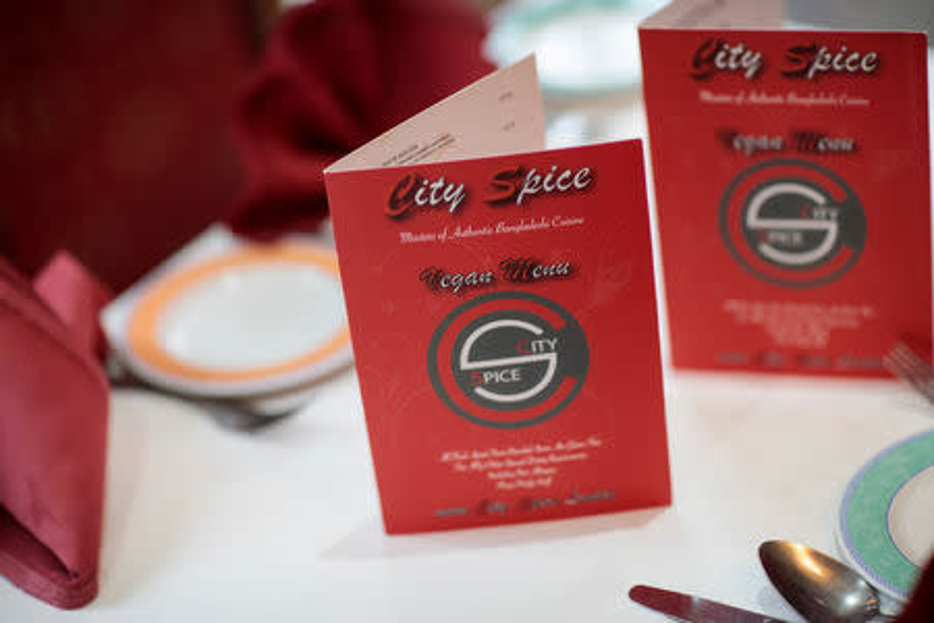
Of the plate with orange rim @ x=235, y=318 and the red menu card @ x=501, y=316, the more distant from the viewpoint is the plate with orange rim.
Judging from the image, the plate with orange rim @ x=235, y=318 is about 158 mm long.
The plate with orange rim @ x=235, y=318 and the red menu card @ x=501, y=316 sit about 333 mm from each other.
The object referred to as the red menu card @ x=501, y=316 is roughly 211 mm long.
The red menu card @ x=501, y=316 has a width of 147 mm.
